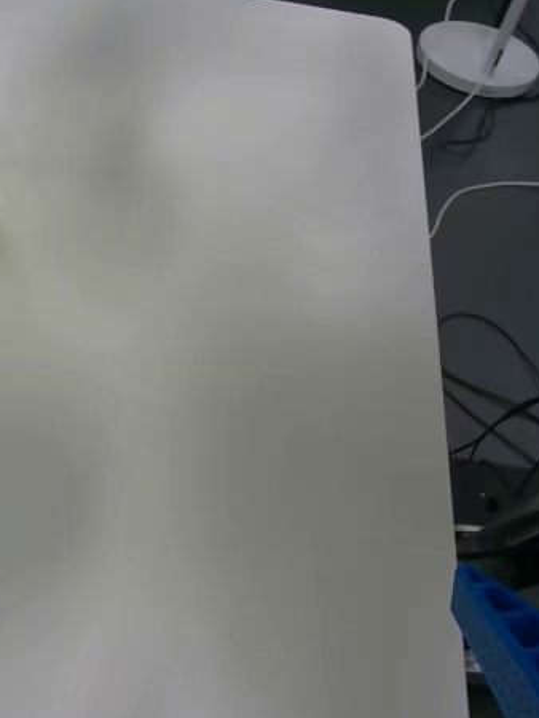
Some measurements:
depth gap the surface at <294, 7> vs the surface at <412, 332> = 14.5 inches.
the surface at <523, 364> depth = 66.2 inches.
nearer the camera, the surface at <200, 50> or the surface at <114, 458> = The surface at <114, 458>.
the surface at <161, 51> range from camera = 31.3 inches.
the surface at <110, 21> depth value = 32.6 inches.
